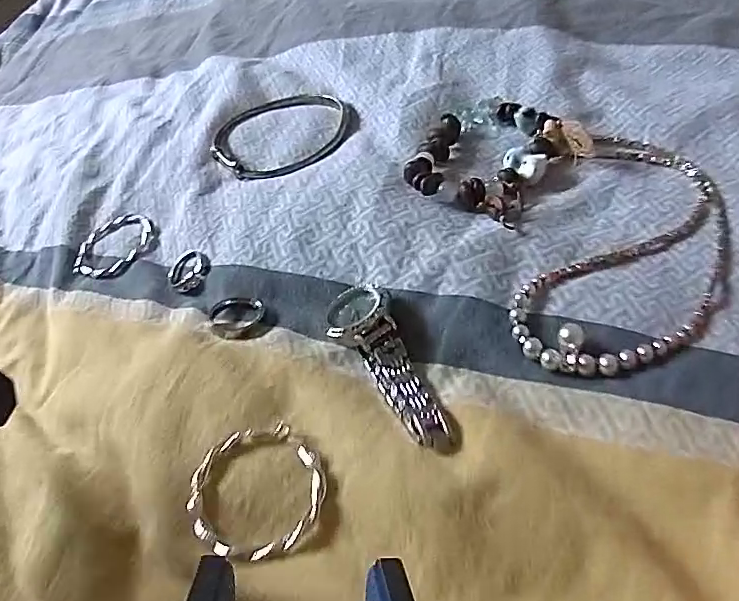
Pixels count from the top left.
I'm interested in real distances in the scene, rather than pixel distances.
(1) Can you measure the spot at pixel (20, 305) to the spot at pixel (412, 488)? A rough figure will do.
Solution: About 22 cm
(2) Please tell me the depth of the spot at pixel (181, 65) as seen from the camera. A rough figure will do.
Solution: About 42 cm
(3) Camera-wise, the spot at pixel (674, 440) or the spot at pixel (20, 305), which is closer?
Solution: The spot at pixel (674, 440)
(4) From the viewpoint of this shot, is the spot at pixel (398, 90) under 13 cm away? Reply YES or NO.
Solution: NO
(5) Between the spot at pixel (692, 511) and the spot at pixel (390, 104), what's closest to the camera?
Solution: The spot at pixel (692, 511)
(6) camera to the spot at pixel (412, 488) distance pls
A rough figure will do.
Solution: About 15 cm
